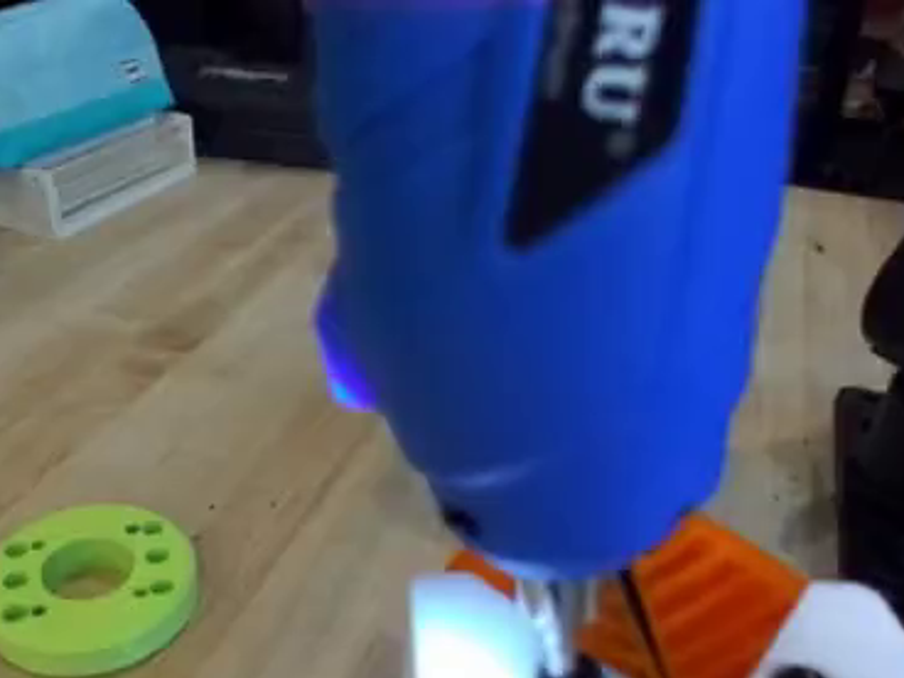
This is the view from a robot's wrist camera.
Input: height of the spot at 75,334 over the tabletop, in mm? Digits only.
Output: 0
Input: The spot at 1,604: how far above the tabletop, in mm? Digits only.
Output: 20
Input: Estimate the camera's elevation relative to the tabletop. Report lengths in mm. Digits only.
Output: 290
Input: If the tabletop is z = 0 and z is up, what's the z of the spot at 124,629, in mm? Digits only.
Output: 19
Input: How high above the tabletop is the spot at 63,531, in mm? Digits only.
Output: 21
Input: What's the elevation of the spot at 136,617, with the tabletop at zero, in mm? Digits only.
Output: 19
